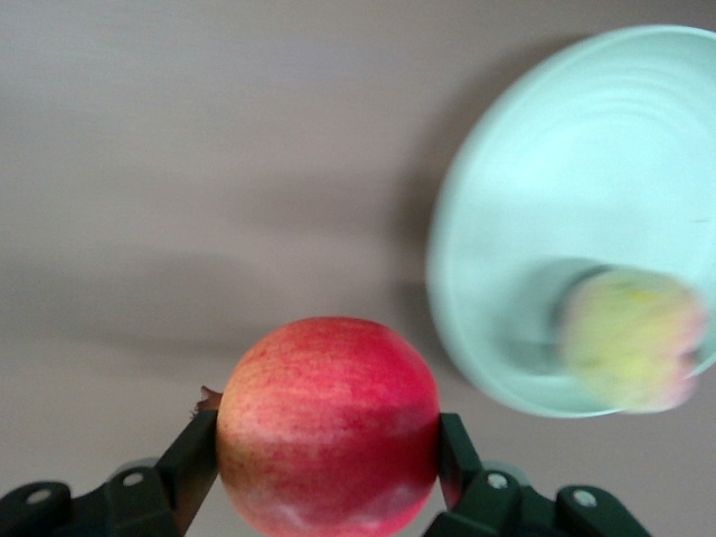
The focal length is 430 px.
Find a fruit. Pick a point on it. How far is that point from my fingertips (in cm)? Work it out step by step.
Where the fingertips would meet: pixel (332, 427), depth ≈ 16.4 cm
Fruit: pixel (327, 425), depth ≈ 12.4 cm
Forward = object depth − fingertip depth = 12.4 − 16.4 = -4.0 cm
Right of the fingertips ≈ 0.1 cm
Down from the fingertips ≈ -1.5 cm
Straight-line distance = √(forward² + right² + down²) = √((-4.0)² + 0.1² + (-1.5)²) = 4.3 cm
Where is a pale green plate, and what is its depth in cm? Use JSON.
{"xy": [585, 170], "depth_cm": 25.6}
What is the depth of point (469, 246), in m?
0.248
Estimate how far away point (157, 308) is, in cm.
24.2
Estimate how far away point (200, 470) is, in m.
0.133
